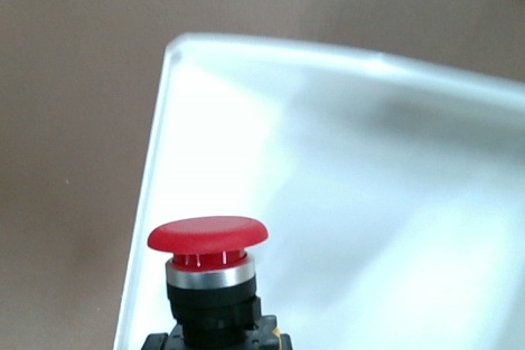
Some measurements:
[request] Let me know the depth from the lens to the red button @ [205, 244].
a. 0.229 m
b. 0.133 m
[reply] b
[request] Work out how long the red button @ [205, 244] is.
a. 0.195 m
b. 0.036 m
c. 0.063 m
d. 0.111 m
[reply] b
